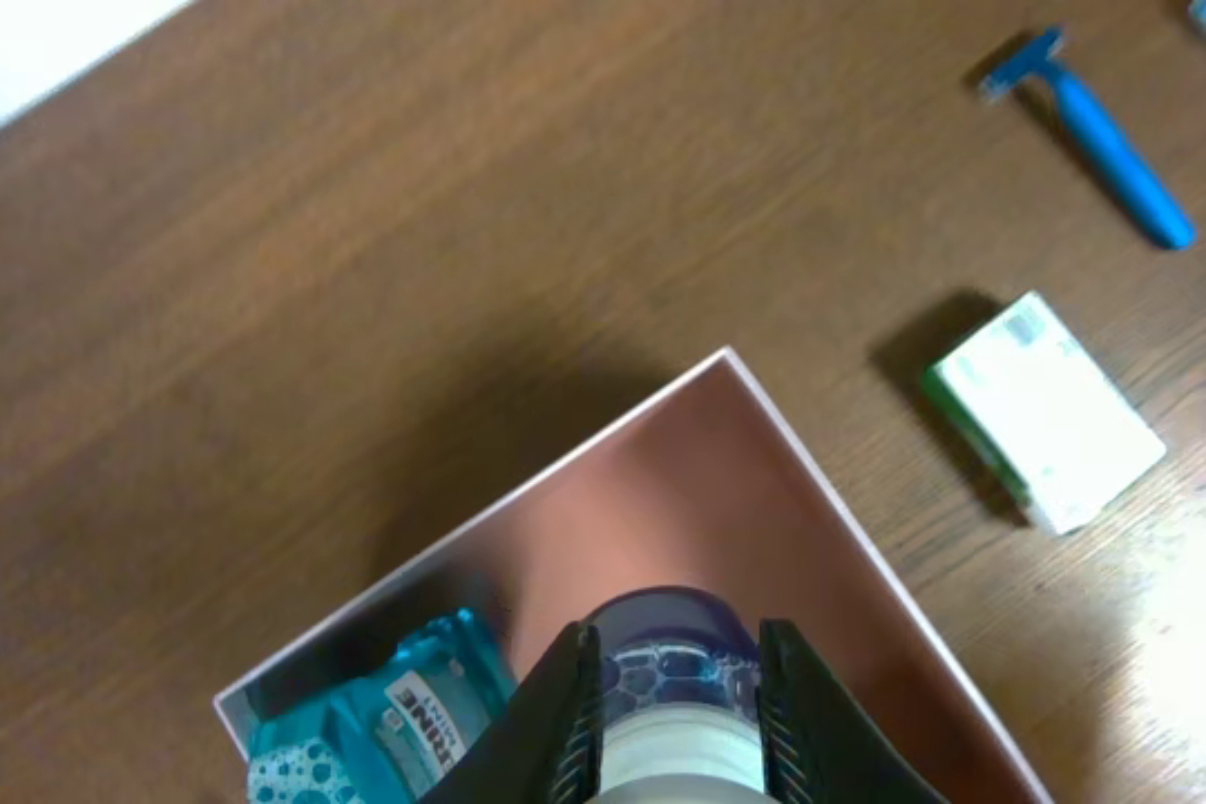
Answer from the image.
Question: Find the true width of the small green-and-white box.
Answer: 58 mm

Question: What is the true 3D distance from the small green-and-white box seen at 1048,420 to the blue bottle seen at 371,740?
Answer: 261 mm

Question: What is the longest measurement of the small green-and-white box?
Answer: 85 mm

